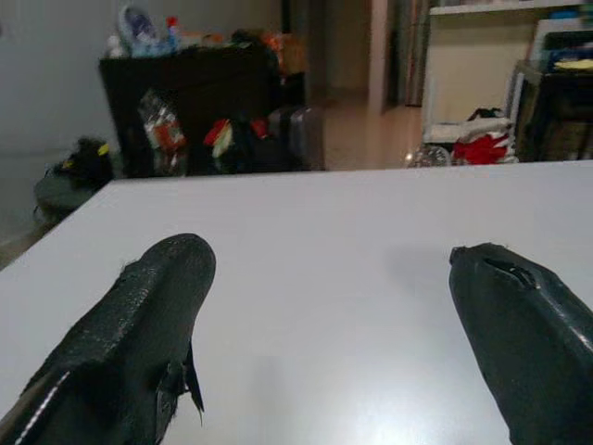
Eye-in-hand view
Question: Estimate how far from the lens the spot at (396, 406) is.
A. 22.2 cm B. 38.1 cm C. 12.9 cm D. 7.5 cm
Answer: A. 22.2 cm

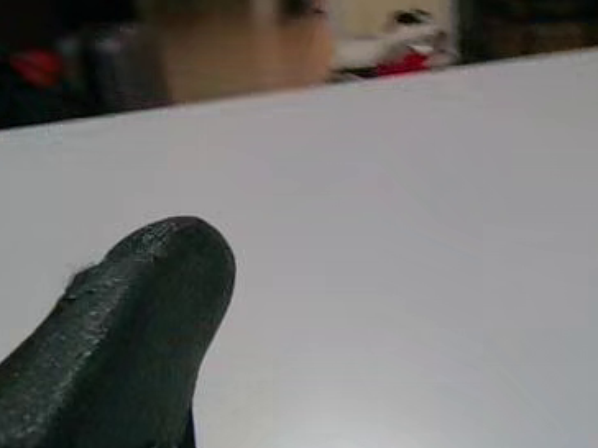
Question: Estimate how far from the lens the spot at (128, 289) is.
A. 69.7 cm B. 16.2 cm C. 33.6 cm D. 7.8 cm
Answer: D. 7.8 cm

